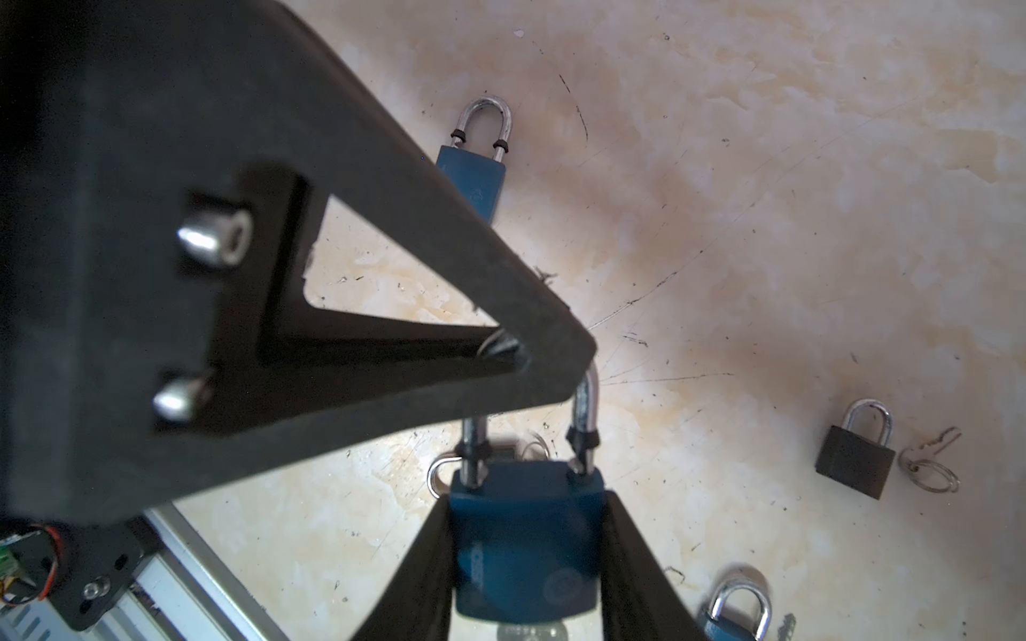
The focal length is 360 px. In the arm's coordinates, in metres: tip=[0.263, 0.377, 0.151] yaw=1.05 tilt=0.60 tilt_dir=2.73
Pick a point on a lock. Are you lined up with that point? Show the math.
Lock: pixel (853, 459)
Going straight down, the gripper lands at: (516, 518)
Error right in the picture ≈ 0.184 m
Error up in the picture ≈ -0.015 m, ignoring height (the point only appears above the landing spot because of the viewpoint)
Picture right, in the arm's axes = (cos(yaw), sin(yaw)) = (cos(1.05), sin(1.05)) = (0.498, 0.867)
Picture up, in the arm's axes = (-sin(yaw), cos(yaw)) = (-0.867, 0.498)
Move = error right × picture right + error up × picture up = 0.184 × (0.498, 0.867) + (-0.015) × (-0.867, 0.498) = (0.105, 0.152) m
New position = tip + move = (0.263, 0.377) + (0.105, 0.152) = (0.368, 0.529) m
Distance to move = √(0.105² + 0.152²) = 0.185 m
Lined up (within 0.02 m)? 0.185 ≥ 0.02, so no
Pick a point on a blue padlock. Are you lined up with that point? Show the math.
Blue padlock: pixel (732, 584)
Going straight down, the gripper lands at: (516, 518)
Error right in the picture ≈ 0.118 m
Error up in the picture ≈ -0.085 m
Picture right, in the arm's axes = (cos(yaw), sin(yaw)) = (cos(1.05), sin(1.05)) = (0.498, 0.867)
Picture up, in the arm's axes = (-sin(yaw), cos(yaw)) = (-0.867, 0.498)
Move = error right × picture right + error up × picture up = 0.118 × (0.498, 0.867) + (-0.085) × (-0.867, 0.498) = (0.132, 0.060) m
New position = tip + move = (0.263, 0.377) + (0.132, 0.060) = (0.395, 0.437) m
Distance to move = √(0.132² + 0.060²) = 0.145 m
Lined up (within 0.02 m)? 0.145 ≥ 0.02, so no
